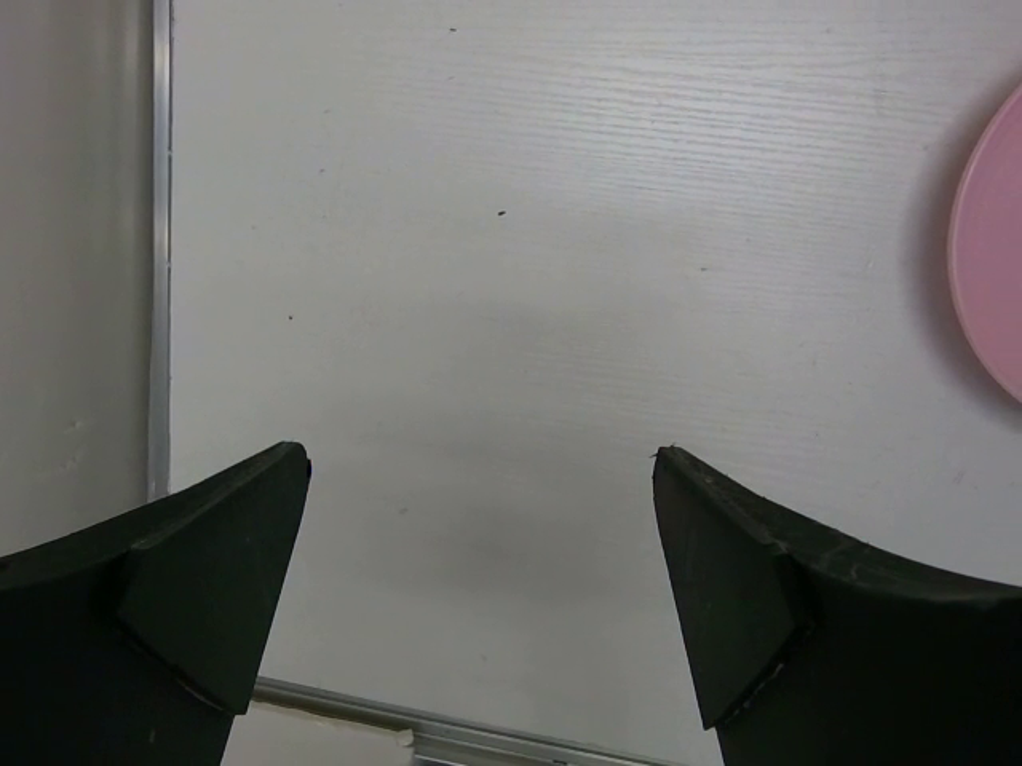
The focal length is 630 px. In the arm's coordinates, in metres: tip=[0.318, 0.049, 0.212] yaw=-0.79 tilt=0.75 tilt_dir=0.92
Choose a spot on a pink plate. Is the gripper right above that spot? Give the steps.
Pink plate: pixel (984, 240)
Where the gripper would land: (537, 368)
Offset right in the image ≈ 0.214 m
Offset up in the image ≈ 0.067 m
Image right, in the arm's axes = (cos(yaw), sin(yaw)) = (cos(-0.79), sin(-0.79)) = (0.704, -0.710)
Image up, in the arm's axes = (-sin(yaw), cos(yaw)) = (0.710, 0.704)
Move = offset right × image right + offset up × image up = 0.214 × (0.704, -0.710) + 0.067 × (0.710, 0.704) = (0.198, -0.105) m
Goal = tip + move = (0.318, 0.049) + (0.198, -0.105) = (0.516, -0.056) m
Length of the move = √(0.198² + (-0.105)²) = 0.224 m
Lined up (within 0.02 m)? 0.224 ≥ 0.02, so no
